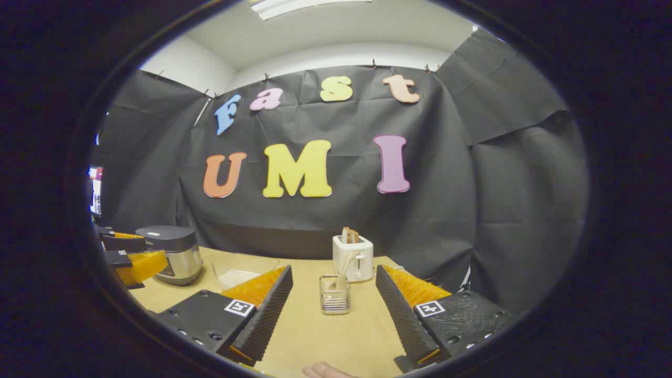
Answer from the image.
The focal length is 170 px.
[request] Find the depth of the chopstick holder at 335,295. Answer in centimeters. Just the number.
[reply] 36.3
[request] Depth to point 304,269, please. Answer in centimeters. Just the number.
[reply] 70.1
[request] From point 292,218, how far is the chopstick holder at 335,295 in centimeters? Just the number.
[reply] 51.2
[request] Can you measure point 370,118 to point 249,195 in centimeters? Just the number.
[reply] 77.4
